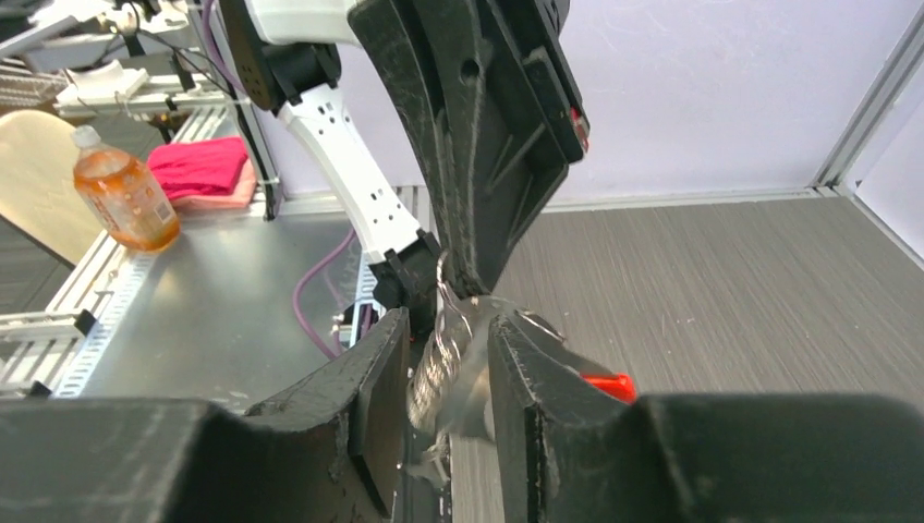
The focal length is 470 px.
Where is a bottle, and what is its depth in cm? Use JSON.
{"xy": [117, 185], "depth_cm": 67.1}
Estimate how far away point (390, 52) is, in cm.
18.6
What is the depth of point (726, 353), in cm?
59.8
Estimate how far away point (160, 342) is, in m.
0.64
